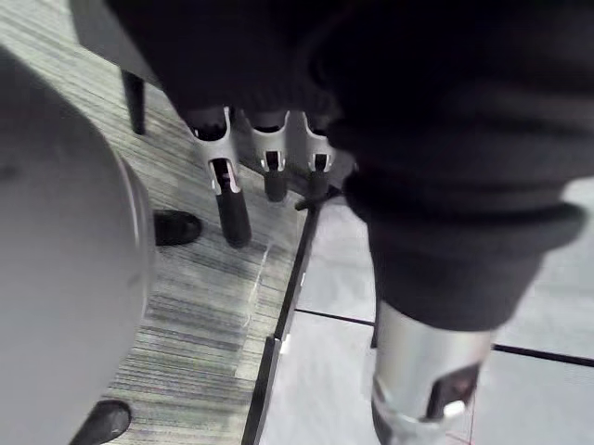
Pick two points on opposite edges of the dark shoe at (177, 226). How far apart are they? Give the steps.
Real size ≈ 6.8 cm
Opposite edges: (177, 210), (179, 244)
Size in pixels = sqrt((179 - 177)^2 + (244 - 210)^2) = 34 px
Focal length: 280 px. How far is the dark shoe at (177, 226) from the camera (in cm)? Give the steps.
Depth = focal length * real size / size in pixels = 280 * 6.8 / 34 = 56.0 cm
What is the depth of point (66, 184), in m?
0.102
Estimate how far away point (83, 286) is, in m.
0.108
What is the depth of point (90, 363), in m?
0.117
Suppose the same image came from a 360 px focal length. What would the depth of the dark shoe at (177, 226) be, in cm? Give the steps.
Depth = focal length * real size / size in pixels = 360 * 6.8 / 34 = 72.0 cm
